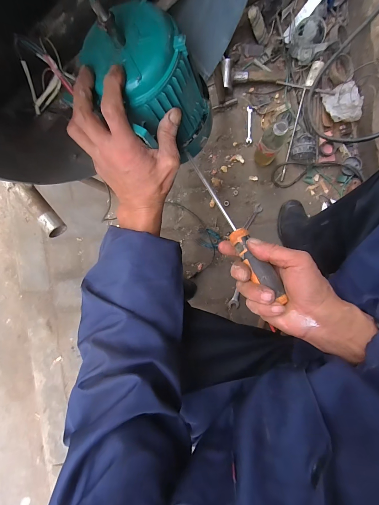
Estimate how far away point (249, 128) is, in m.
0.831
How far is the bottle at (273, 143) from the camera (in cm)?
72.2
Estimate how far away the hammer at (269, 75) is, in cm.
80.4
